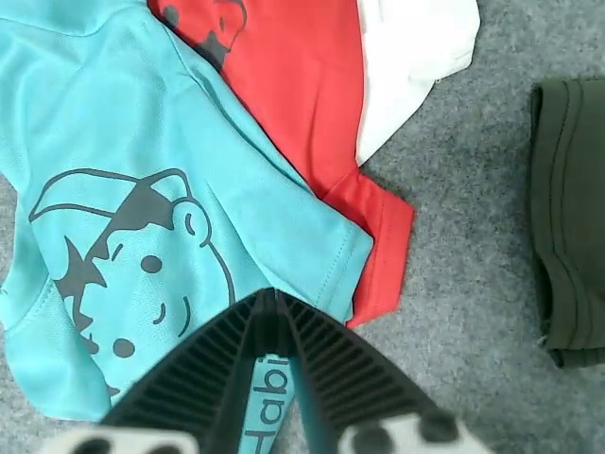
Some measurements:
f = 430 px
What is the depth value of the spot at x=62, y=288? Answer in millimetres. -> 219
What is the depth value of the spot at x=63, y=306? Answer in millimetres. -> 231
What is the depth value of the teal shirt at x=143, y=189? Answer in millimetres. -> 216
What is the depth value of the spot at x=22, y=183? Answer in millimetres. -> 234
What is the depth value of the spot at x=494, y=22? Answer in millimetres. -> 237
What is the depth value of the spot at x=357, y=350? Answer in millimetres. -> 100
